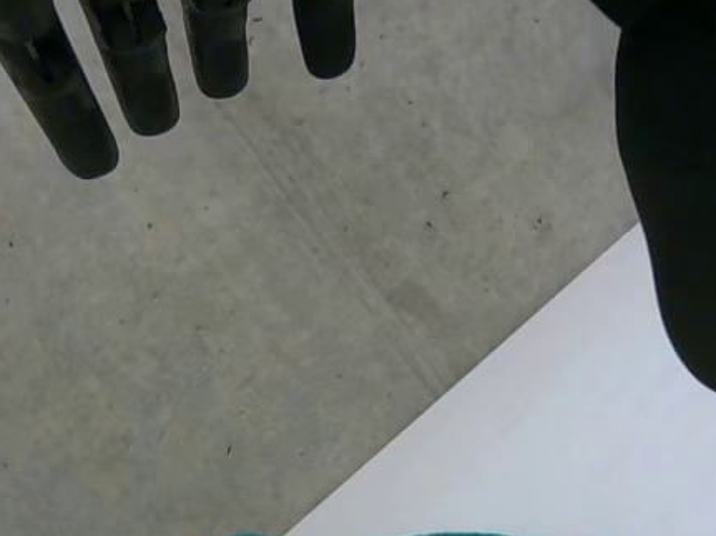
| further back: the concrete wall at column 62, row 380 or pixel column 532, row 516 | the concrete wall at column 62, row 380 |
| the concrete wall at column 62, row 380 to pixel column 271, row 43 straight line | 38.9 centimetres |
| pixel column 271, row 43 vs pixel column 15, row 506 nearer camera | pixel column 15, row 506 |
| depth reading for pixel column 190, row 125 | 64.4 centimetres |
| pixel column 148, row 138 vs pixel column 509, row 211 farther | pixel column 509, row 211 |
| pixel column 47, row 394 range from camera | 57.6 centimetres |
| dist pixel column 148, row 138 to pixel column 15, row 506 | 36.0 centimetres |
